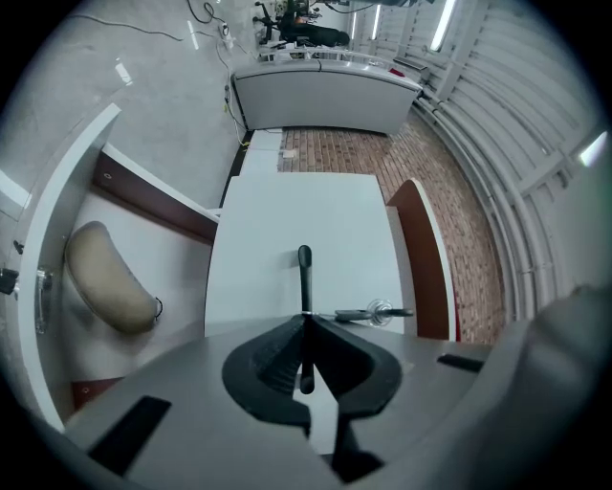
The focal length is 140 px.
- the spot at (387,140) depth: 1163 mm.
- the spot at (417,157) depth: 1097 mm.
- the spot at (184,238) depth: 242 mm.
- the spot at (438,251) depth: 144 mm.
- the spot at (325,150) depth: 1078 mm.
